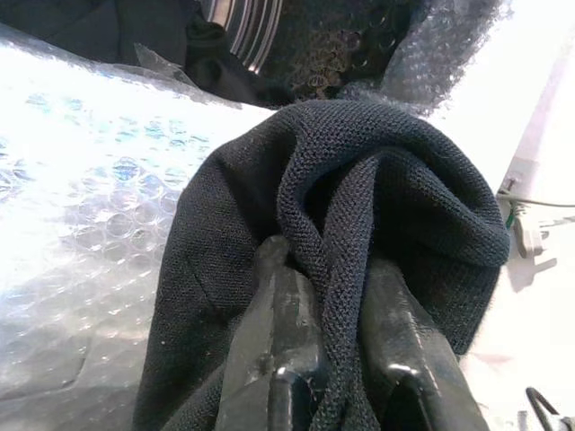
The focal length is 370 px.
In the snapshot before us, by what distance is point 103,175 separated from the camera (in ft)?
0.379

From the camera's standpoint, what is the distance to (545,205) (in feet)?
1.217

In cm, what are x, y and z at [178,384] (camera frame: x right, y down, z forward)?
(-3.3, 4.9, 10.4)

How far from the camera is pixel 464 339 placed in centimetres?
8.5

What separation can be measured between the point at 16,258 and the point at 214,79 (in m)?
0.190

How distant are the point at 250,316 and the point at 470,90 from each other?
0.219m

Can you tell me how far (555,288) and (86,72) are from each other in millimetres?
431

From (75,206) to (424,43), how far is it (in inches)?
9.30

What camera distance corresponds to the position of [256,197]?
0.098m

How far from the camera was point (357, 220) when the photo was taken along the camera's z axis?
0.070 metres

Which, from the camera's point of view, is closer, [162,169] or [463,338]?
[463,338]

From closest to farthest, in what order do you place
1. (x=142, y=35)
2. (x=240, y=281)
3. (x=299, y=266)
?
(x=299, y=266), (x=240, y=281), (x=142, y=35)

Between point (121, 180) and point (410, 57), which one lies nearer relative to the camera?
point (121, 180)

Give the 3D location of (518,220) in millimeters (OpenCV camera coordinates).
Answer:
(233, 7, 378)

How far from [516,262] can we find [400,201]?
14.48 inches

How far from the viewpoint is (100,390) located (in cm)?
13.4

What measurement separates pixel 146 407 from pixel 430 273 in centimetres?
8.8

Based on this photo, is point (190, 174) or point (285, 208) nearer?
point (285, 208)

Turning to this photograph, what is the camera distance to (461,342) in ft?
0.278

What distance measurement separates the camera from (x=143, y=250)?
12.6 cm

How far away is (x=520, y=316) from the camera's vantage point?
1.232 feet

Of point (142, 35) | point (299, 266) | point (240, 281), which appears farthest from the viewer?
point (142, 35)

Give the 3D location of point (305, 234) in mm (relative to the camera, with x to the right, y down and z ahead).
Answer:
(3, 4, 74)
